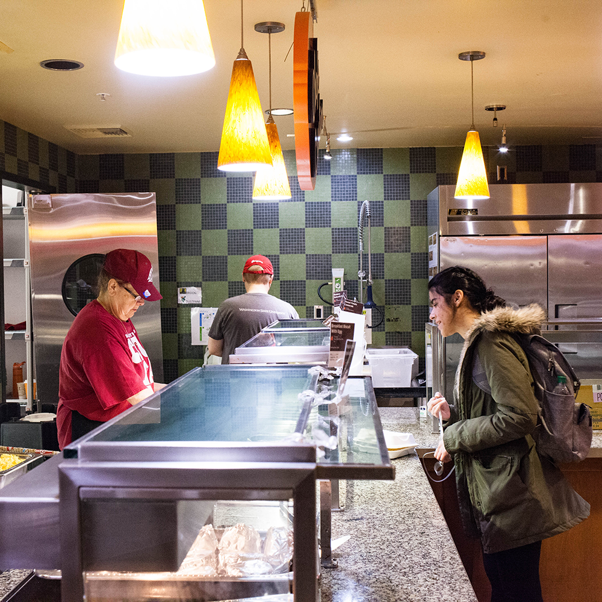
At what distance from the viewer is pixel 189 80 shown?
358 cm

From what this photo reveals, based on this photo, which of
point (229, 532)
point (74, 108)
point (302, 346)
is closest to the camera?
point (229, 532)

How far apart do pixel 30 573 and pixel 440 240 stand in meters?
3.96

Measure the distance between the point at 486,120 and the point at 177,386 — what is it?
3784 mm

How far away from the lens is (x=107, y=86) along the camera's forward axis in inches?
147

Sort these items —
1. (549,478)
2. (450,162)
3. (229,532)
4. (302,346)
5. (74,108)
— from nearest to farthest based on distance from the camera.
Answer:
1. (229,532)
2. (549,478)
3. (302,346)
4. (74,108)
5. (450,162)

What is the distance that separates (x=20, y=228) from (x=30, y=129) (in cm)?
93

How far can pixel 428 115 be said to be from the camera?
452 cm

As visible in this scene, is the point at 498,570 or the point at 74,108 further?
the point at 74,108

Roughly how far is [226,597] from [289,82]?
10.3 feet

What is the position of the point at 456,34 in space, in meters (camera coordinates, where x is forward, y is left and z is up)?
(3.01, -0.74, 1.27)

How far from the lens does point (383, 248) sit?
221 inches

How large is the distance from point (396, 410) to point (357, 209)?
232 cm

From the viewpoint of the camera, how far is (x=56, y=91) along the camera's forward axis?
385 cm

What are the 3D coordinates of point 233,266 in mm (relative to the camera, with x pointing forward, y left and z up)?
(5715, 607, 313)

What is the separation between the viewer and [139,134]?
4.98 metres

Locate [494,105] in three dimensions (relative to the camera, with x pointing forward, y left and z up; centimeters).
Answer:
(427, -131, 132)

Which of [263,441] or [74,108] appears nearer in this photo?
[263,441]

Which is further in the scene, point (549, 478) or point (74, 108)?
point (74, 108)

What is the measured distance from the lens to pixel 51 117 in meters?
4.46

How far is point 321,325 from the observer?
3.65 m

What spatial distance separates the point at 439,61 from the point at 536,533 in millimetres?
2412

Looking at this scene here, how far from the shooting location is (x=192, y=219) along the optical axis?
18.7ft
